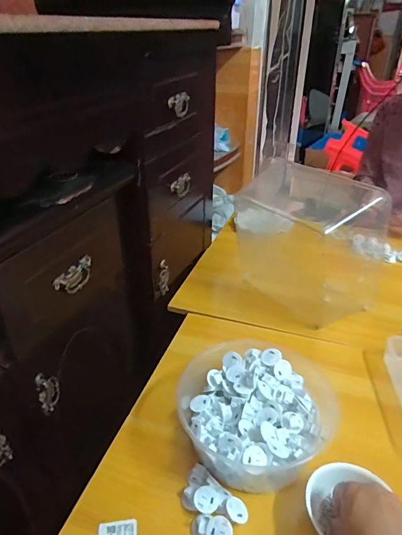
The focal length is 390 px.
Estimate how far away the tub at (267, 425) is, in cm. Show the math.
Opposite edges: (177, 414), (339, 414)
Actual size ≈ 26.1 cm
Apparent size = 339 - 177 = 162 px
Depth = focal length * actual size / apparent size = 390 * 26.1 / 162 = 62.8 cm
